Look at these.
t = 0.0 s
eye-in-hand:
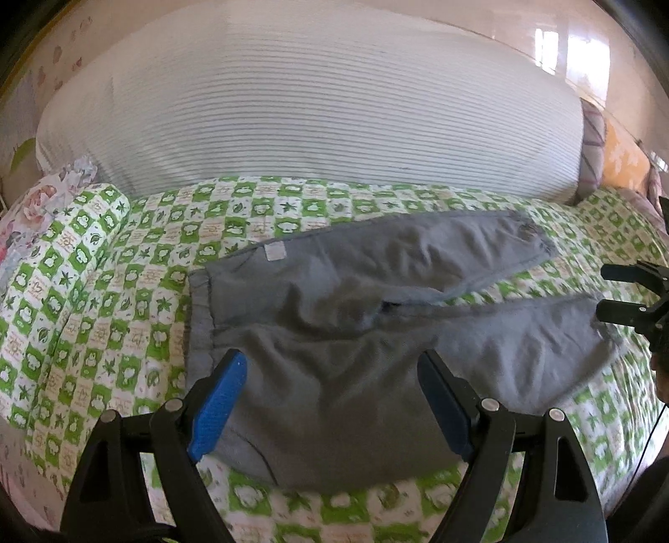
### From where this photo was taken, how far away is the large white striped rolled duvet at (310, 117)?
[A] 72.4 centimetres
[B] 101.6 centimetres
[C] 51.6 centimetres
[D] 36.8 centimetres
D

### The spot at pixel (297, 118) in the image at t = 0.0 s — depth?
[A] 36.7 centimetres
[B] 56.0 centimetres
A

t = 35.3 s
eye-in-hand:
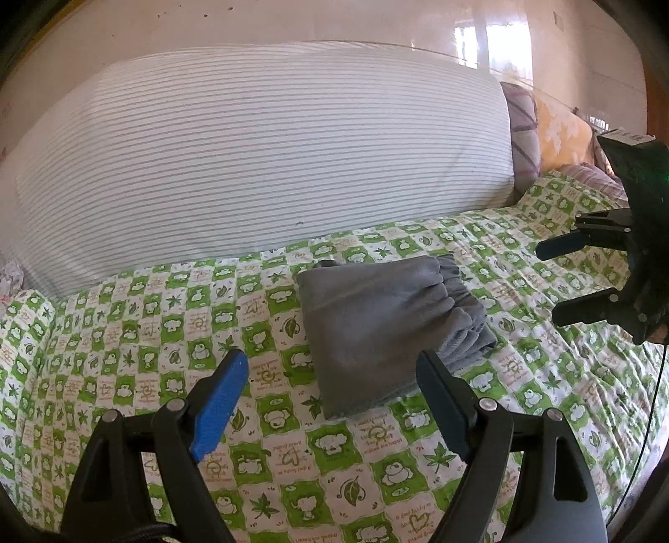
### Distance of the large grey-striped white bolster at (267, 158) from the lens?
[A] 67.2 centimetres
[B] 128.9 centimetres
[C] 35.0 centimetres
C

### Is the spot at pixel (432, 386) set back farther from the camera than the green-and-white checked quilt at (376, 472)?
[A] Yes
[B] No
B

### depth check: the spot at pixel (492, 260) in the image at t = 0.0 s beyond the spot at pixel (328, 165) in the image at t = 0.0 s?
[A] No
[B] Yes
A

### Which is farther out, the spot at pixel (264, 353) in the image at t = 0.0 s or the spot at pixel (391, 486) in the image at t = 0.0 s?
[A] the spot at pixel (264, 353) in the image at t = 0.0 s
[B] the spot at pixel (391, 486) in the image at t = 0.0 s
A

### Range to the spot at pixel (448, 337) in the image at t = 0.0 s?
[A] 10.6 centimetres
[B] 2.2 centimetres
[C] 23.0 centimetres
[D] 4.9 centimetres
C

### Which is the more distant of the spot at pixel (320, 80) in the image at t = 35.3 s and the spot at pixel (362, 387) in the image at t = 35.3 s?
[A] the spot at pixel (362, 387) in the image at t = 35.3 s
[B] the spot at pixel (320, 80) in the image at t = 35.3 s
B

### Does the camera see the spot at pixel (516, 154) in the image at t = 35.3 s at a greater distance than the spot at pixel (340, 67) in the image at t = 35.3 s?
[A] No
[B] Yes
B

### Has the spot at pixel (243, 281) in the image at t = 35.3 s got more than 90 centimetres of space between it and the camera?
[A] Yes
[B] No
B

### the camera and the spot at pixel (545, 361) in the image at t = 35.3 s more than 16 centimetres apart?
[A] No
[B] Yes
B

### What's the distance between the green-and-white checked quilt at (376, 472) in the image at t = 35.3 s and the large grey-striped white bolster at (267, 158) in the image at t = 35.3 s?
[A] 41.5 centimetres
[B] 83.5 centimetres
A

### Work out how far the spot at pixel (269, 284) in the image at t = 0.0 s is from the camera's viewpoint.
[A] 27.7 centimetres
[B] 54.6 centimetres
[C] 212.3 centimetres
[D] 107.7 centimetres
A

